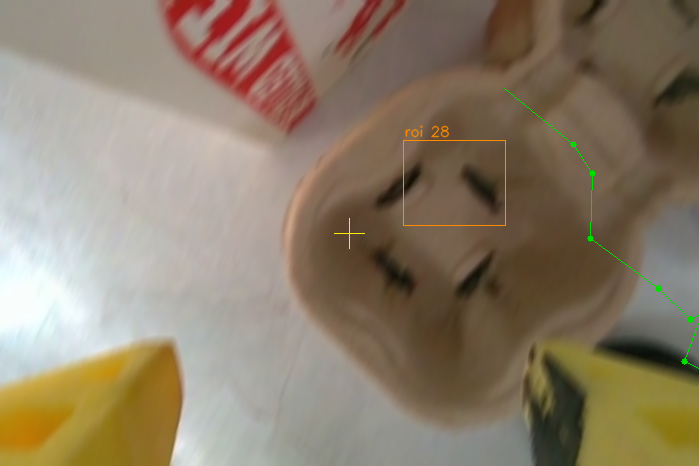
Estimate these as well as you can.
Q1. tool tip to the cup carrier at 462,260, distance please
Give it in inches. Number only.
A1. 5.3

